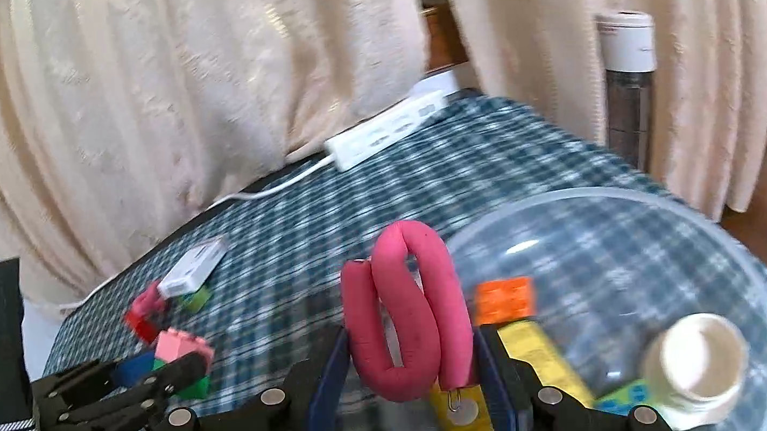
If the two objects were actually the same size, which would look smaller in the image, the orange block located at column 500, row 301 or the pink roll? the orange block
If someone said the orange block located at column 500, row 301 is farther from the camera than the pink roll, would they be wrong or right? right
